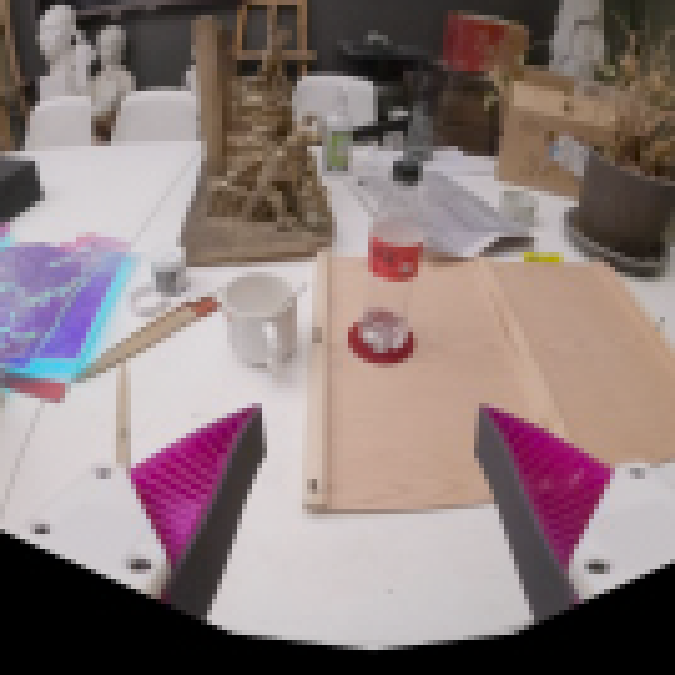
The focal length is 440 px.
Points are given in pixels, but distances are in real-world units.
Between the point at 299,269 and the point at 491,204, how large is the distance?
20.55 inches

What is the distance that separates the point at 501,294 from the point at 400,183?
30.9 cm

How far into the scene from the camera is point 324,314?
1.946ft

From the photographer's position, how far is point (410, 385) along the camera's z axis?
0.530m

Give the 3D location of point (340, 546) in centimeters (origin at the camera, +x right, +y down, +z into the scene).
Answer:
(-0.2, 19.7, 37.6)

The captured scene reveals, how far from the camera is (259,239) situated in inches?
27.87

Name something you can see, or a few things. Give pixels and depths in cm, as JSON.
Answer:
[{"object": "wooden rack", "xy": [214, 83], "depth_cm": 62.6}, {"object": "grey mug", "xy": [264, 319], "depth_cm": 48.4}]

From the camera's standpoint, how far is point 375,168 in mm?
1041

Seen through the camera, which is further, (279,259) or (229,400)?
(279,259)

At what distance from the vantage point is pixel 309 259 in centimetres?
72.9

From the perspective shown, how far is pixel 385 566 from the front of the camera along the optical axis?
36.0 cm

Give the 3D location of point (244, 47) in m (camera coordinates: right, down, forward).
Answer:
(-0.584, -1.632, 2.105)

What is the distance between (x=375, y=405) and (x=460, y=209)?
1.828ft

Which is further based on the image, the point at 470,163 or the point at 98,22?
the point at 98,22

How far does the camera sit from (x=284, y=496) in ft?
1.364

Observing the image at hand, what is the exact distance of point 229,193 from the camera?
74.3 centimetres

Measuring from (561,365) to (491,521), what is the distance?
270 millimetres

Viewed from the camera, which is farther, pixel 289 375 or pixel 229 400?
pixel 289 375
